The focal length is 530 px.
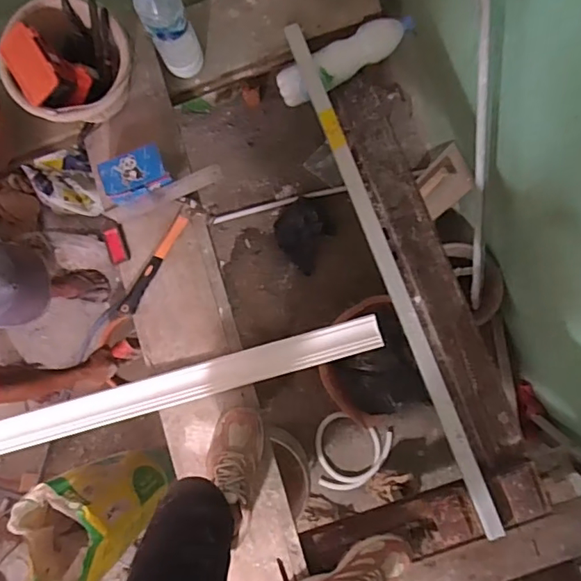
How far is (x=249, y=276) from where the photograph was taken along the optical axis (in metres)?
1.94

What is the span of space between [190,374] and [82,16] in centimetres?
75.8

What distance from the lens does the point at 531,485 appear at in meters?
1.11

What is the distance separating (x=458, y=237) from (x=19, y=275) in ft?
4.55

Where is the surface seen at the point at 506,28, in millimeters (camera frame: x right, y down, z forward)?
(471, -572, 1152)

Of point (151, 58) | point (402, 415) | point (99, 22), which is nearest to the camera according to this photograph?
point (99, 22)

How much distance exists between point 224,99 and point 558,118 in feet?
4.14

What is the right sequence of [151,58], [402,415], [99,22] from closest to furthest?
[99,22], [151,58], [402,415]

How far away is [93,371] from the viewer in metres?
1.42

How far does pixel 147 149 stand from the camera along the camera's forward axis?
1098 mm

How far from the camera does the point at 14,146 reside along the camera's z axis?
121.5 centimetres

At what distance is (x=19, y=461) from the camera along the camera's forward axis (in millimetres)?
1855

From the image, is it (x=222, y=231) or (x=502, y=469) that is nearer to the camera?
(x=502, y=469)

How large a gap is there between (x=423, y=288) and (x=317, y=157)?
932mm

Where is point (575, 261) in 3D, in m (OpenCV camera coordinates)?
(0.693, -0.070, 1.285)

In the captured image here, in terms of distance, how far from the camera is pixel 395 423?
1.82 metres

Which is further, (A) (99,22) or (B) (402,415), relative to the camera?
(B) (402,415)

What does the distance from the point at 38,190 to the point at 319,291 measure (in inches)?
40.42

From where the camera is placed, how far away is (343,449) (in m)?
1.83

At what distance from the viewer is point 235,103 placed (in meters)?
1.98

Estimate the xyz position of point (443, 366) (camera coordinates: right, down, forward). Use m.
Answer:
(0.348, 0.173, 1.198)

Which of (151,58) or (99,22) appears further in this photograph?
(151,58)

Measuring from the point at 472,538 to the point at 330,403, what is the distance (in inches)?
30.94
